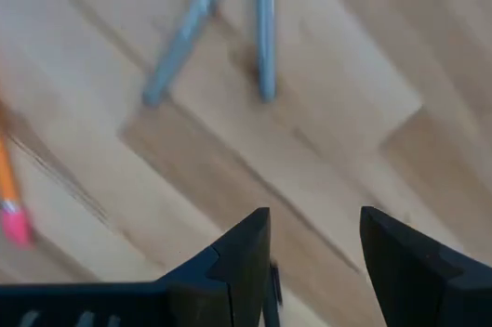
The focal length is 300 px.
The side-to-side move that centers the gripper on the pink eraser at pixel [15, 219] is 7 inches to the left.
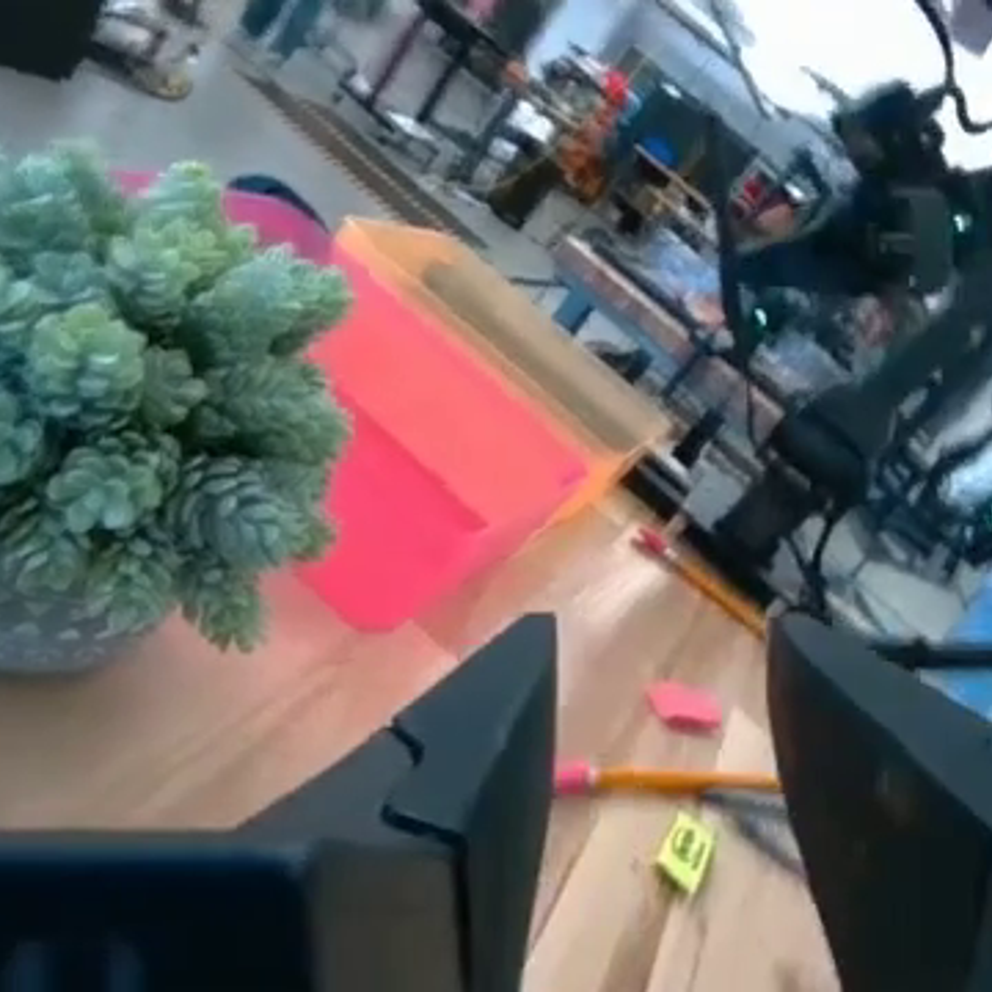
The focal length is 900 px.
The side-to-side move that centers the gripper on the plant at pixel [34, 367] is 5 inches to the left.
